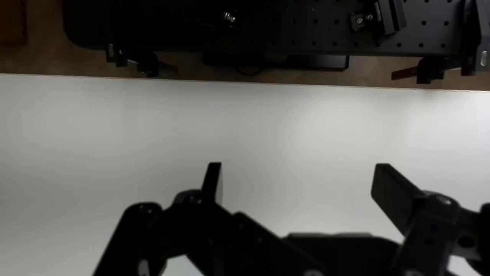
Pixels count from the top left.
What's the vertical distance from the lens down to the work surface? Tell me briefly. It's 20.0 inches up.
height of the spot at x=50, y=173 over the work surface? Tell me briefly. It's 0.0 inches up.
